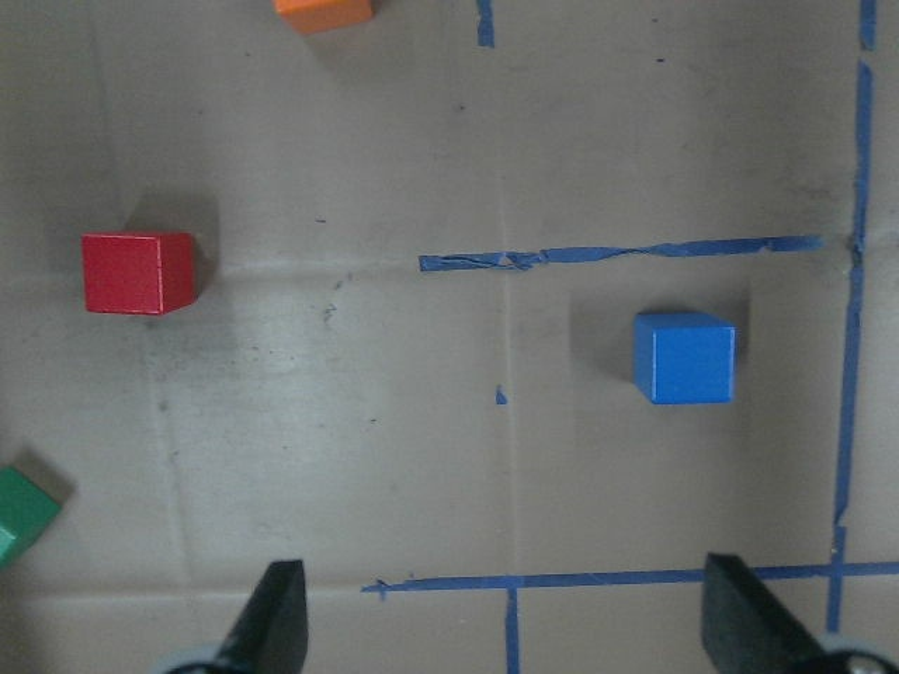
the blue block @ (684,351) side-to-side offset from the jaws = 5.0in right
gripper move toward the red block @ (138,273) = 8.0in left, then 2.8in up, then 9.7in forward
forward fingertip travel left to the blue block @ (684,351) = 9.4in
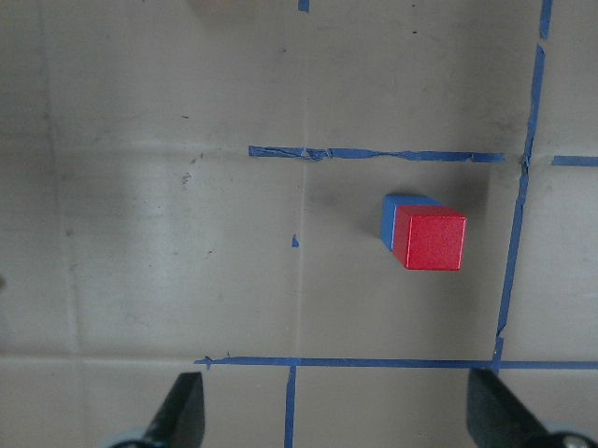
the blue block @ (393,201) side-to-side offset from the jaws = 3.1in right
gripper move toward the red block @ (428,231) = 3.7in right, then 1.1in up, then 8.3in forward
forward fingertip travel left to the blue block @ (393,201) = 11.0in
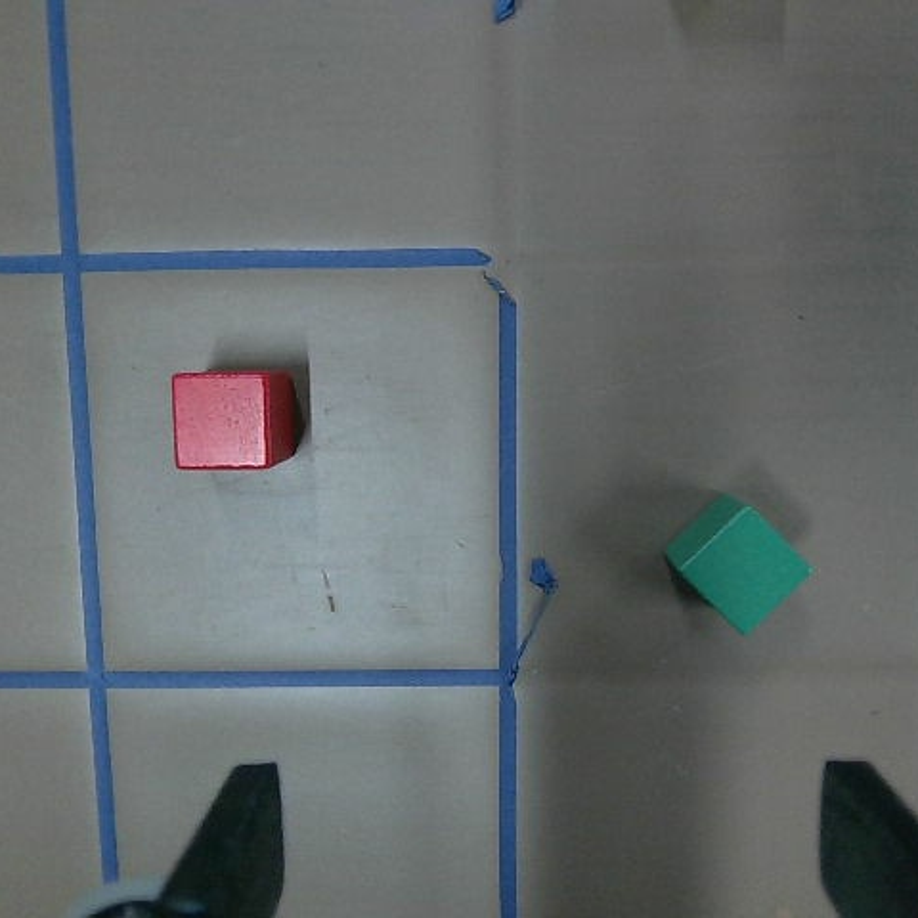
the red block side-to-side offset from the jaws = 5.6in left
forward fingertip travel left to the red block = 11.4in
